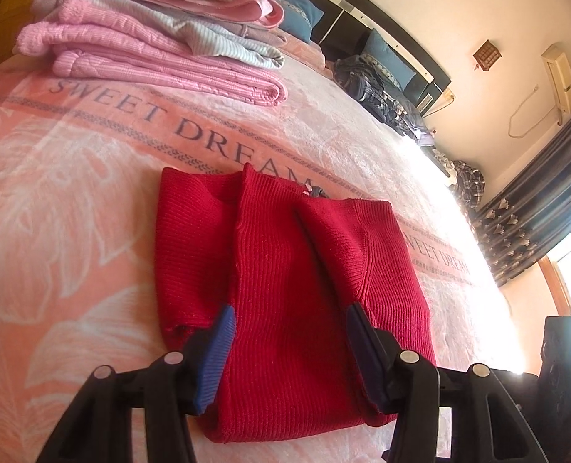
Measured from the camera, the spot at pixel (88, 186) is 17 centimeters away.
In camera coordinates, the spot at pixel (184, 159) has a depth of 25 centimeters.
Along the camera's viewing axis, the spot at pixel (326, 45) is 124 centimeters out.
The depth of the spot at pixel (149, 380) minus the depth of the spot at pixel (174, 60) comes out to -22 centimeters.
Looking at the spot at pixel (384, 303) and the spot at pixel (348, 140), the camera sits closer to the spot at pixel (384, 303).
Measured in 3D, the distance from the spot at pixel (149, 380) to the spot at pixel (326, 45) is 169 centimeters.
